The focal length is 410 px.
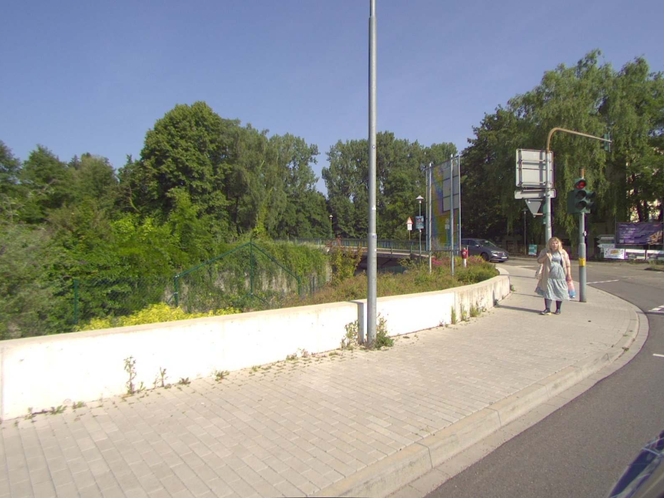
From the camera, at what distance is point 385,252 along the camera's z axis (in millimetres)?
33789

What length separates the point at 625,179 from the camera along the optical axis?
110 ft

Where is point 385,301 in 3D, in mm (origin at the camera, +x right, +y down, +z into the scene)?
(812, 778, 6323)

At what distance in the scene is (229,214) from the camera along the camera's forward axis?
182ft

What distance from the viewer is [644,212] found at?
36038 mm

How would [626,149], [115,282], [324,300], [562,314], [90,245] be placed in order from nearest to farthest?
[324,300], [562,314], [90,245], [115,282], [626,149]

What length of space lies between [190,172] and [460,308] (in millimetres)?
42408

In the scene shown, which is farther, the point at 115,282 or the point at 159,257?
the point at 159,257

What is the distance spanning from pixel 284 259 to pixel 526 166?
56.4 feet

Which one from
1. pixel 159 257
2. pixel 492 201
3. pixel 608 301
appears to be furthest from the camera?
pixel 492 201

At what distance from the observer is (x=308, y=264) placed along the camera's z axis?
107 ft

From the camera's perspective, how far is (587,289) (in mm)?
13820

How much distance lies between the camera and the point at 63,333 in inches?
658

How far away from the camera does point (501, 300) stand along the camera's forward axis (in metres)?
10.3

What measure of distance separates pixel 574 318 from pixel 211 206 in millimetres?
46245

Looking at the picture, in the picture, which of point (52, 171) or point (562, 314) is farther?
point (52, 171)

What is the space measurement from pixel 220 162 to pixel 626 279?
133 ft

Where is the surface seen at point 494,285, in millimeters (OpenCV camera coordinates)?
(3791, 817, 9705)

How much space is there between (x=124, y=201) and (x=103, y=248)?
35719 mm

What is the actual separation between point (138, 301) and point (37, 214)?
2984 cm

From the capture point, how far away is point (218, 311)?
11.0 meters

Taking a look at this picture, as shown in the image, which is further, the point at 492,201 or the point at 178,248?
the point at 492,201

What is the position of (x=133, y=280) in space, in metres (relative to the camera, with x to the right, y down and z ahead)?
(-9.52, 1.46, 19.52)
